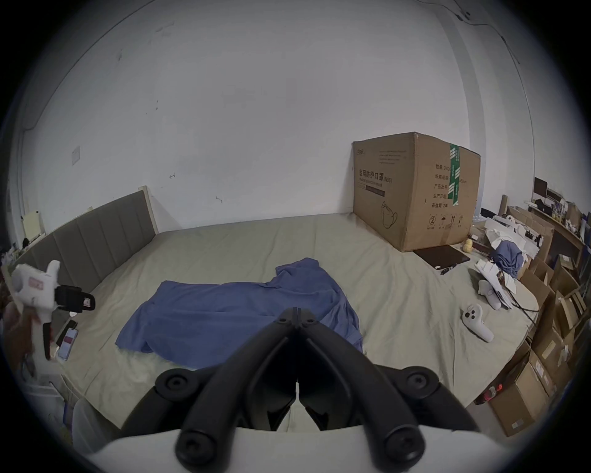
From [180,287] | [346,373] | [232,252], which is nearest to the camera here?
[346,373]

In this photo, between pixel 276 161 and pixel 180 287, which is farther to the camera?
pixel 276 161

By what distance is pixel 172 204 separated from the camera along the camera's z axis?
1.05 meters

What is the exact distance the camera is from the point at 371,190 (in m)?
0.90

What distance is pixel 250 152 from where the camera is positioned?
99.6cm

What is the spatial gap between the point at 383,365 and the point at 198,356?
39.7cm

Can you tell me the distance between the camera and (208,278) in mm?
564

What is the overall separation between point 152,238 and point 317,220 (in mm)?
1206

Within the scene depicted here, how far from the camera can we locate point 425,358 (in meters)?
0.24

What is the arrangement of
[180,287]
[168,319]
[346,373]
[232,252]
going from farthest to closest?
[232,252] > [180,287] > [168,319] > [346,373]

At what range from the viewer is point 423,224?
24.25 inches

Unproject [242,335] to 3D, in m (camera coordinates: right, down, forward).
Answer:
(-0.124, 0.231, 0.356)

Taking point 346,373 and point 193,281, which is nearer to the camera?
point 346,373

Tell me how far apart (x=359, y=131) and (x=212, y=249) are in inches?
45.18

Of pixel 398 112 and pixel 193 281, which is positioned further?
pixel 398 112

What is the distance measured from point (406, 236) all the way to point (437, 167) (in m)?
0.33

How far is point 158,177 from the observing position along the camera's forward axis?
95.7 cm

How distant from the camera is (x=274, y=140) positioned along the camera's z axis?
38.60 inches

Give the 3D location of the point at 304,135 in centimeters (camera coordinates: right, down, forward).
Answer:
(6.1, -63.8, 98.3)

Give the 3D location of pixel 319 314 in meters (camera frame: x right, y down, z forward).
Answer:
(0.062, 0.194, 0.409)

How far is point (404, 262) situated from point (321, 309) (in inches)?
15.55

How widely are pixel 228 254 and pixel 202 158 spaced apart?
70.9 centimetres

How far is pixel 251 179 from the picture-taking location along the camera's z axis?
3.495 feet
